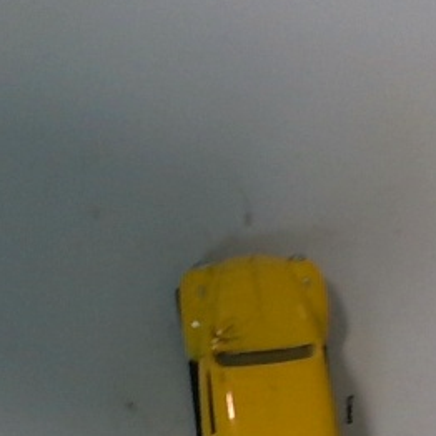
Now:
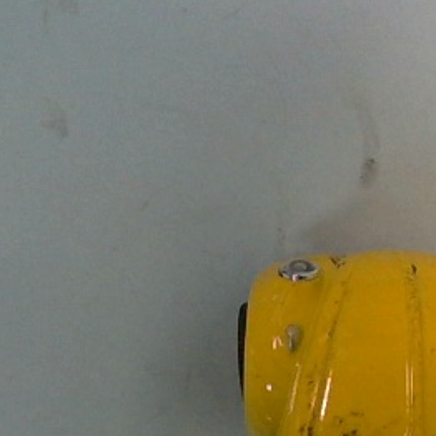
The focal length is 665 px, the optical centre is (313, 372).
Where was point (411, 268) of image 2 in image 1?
[257, 260]
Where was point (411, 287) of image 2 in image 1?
[257, 266]
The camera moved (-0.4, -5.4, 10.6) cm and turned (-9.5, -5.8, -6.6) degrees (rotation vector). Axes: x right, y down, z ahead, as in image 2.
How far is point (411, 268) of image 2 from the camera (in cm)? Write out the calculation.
In image 1: (257, 260)
Lens distortion: small
Without the rotation = (257, 260) rotated by (9.5, 5.8, 6.6) degrees = (344, 141)
Parallax in y = 141 - 268 = -127 px
Pixels from centre = 141 - 372 = -231 px
Depth = (focal length * move down - pixels from centre * move ahead) / parallax = (665 * (-5.4) - (-231) * 10.6) / (-127) = (-3591 - (-2448.6)) / (-127) = -1142.4 / (-127) = 9.0 cm
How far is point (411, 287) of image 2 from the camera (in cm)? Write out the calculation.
In image 1: (257, 266)
Lens distortion: small
Without the rotation = (257, 266) rotated by (9.5, 5.8, 6.6) degrees = (343, 147)
Parallax in y = 147 - 287 = -140 px
Pixels from centre = 147 - 372 = -225 px
Depth = (focal length * move down - pixels from centre * move ahead) / parallax = (665 * (-5.4) - (-225) * 10.6) / (-140) = (-3591 - (-2385)) / (-140) = -1206 / (-140) = 8.6 cm
